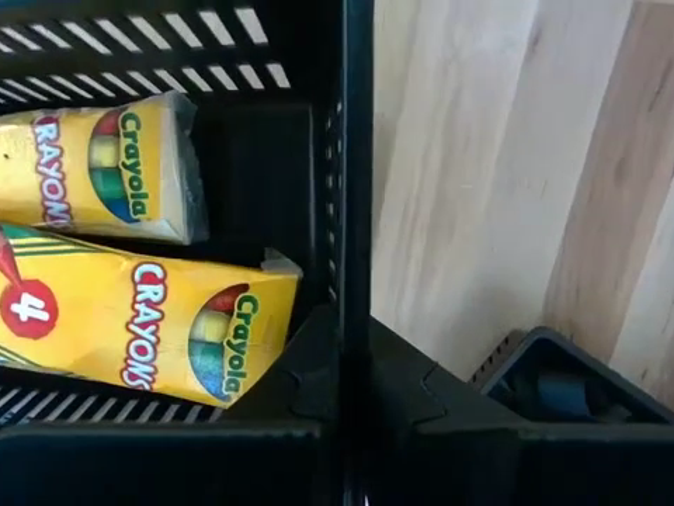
- camera-to-point at (49, 222) distance (mm): 157
- camera-to-point at (83, 166) distance (mm): 148
- camera-to-point at (384, 111) distance (mm): 254
- camera-to-point at (212, 151) distance (mm): 178
- camera-to-point at (466, 326) distance (mm): 270
